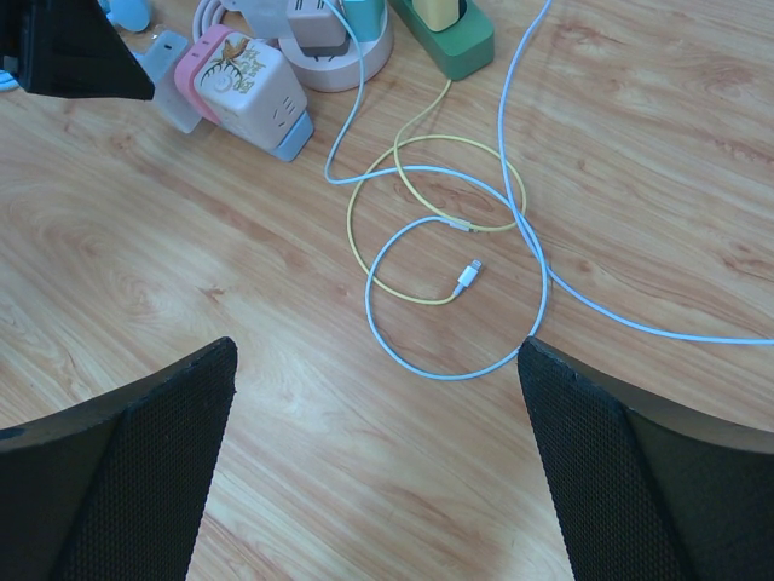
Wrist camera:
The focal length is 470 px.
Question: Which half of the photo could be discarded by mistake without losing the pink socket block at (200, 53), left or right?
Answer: right

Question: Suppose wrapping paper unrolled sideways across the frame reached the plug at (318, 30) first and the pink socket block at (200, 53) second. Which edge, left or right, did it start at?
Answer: right

